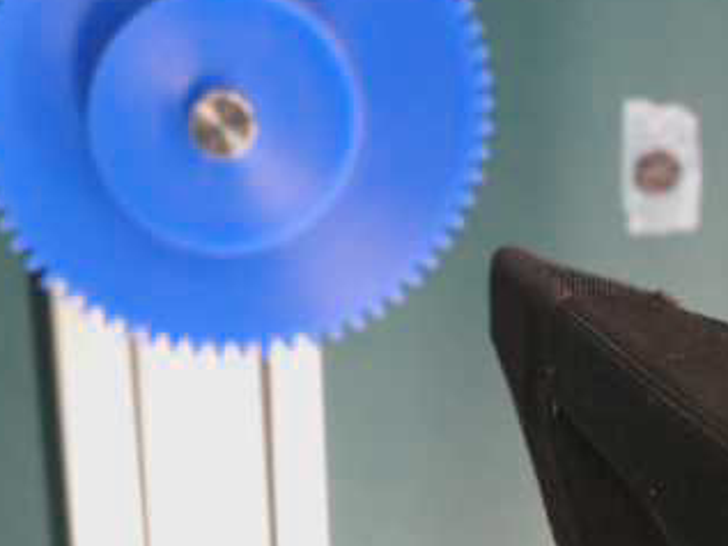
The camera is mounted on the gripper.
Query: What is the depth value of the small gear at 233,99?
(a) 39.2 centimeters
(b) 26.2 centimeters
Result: (b)
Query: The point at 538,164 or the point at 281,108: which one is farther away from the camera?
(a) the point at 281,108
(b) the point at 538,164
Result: (b)
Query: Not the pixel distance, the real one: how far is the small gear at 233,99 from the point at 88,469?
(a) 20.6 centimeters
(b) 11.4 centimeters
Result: (b)
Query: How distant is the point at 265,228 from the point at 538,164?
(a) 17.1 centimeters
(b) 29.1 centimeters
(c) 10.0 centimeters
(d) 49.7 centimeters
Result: (c)
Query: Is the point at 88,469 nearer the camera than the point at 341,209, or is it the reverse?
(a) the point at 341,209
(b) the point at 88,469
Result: (a)
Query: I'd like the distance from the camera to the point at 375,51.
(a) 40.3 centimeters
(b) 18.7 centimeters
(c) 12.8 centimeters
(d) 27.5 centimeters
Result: (d)
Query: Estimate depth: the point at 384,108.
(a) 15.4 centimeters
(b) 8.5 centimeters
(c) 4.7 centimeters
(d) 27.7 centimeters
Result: (d)
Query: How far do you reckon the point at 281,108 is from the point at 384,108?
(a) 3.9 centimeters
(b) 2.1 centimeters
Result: (b)
